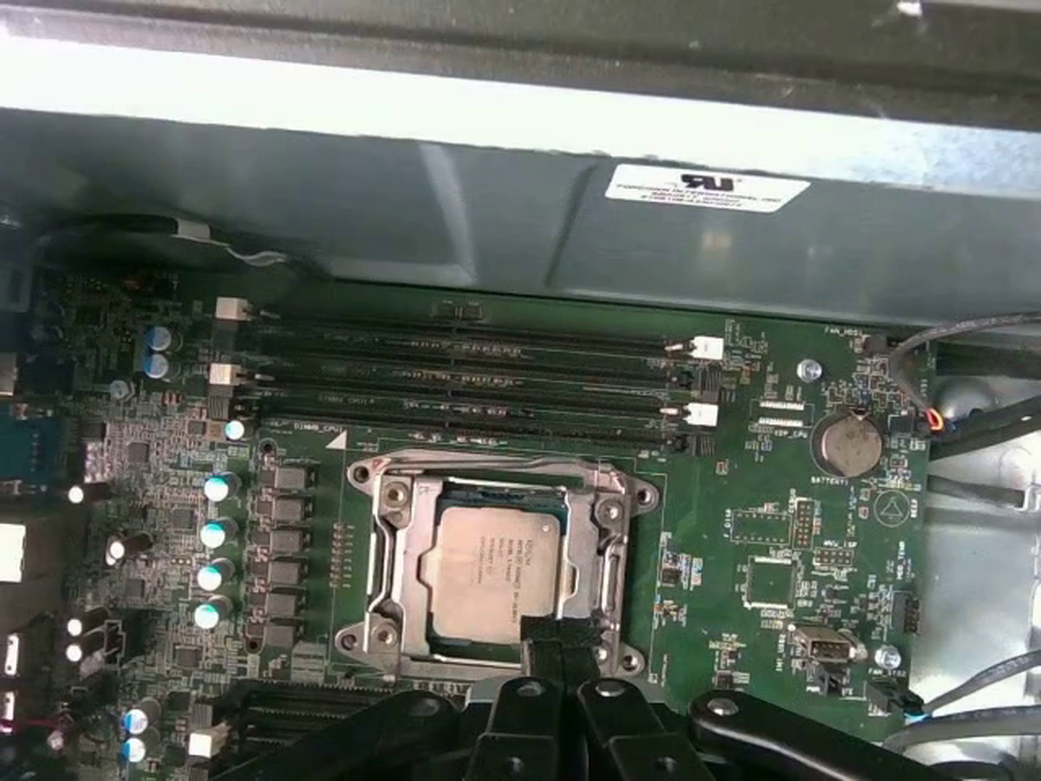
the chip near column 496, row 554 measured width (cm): 4.0
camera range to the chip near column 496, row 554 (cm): 20.9
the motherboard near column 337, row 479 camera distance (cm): 21.6
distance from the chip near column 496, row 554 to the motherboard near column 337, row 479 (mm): 59
